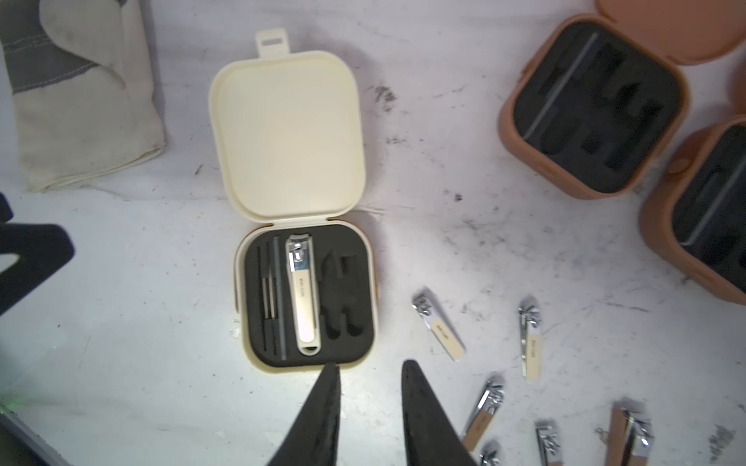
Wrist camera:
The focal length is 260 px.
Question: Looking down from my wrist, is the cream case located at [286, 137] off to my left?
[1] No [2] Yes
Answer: 2

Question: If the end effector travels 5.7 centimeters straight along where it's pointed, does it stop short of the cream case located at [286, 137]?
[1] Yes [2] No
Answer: 1

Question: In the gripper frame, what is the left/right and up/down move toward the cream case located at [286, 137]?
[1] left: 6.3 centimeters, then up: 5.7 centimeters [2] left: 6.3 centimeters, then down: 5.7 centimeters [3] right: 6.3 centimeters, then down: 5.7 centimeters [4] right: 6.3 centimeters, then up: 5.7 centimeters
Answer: 1

